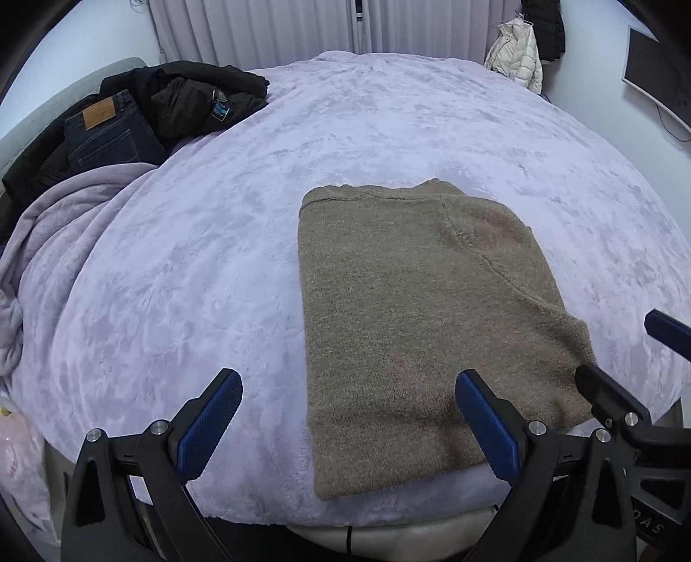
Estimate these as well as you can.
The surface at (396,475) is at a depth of 11.2 centimeters.
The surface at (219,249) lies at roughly 27.8 centimeters from the camera.
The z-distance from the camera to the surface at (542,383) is 12.5 centimeters.
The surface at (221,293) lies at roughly 24.0 centimeters from the camera.
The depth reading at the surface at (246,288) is 24.0 centimeters.
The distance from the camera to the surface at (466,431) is 12.5 centimeters.
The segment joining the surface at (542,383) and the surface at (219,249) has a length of 32.5 centimeters.
